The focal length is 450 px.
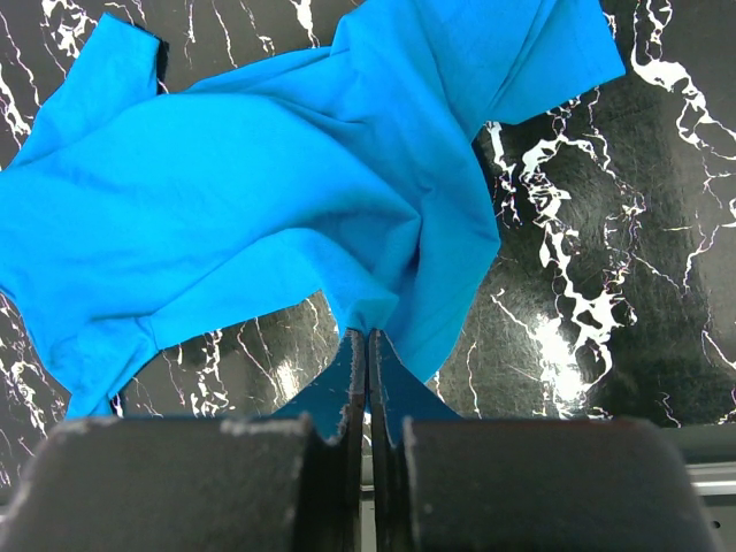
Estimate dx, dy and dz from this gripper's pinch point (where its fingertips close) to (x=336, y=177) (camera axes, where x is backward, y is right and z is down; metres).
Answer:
(-0.164, -0.023, -0.091)

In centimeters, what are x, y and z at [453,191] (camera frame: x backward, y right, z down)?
(-28.1, 5.0, -5.6)

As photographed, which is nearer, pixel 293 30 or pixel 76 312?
pixel 293 30

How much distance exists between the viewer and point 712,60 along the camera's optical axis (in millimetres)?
258

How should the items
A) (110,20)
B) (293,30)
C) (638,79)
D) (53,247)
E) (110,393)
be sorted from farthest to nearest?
(110,393) > (53,247) > (110,20) > (293,30) > (638,79)

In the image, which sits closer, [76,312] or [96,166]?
[96,166]

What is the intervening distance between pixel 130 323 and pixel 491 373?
335 mm

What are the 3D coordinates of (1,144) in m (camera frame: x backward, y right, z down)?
(-0.449, -0.374, -0.138)

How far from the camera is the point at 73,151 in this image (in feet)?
1.28

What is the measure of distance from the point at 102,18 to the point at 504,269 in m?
0.38

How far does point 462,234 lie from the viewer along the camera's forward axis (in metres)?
0.27

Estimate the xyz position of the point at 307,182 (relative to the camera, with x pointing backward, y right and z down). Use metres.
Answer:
(-0.325, -0.047, -0.071)

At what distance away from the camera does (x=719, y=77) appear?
0.850 feet

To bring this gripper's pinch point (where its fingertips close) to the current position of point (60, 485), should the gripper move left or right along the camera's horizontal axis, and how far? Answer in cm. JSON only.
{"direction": "left", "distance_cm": 2.0}

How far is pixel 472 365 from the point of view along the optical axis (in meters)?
0.35

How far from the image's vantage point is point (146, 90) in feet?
1.23

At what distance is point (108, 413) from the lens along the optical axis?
48.4 centimetres

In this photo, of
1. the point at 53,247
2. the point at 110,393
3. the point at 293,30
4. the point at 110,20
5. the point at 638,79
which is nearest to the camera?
the point at 638,79

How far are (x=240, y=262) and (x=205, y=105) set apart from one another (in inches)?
4.89

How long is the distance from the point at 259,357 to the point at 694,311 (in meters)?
0.34

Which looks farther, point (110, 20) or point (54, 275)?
point (54, 275)

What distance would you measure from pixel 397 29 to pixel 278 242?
171 millimetres

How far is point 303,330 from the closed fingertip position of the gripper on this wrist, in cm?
24.8

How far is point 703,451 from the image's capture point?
12.22 inches

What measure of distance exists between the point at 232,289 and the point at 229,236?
1.83 inches

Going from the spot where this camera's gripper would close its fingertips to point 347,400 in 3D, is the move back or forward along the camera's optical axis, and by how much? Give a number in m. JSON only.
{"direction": "back", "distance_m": 0.061}

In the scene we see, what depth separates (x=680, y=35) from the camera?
26.0cm
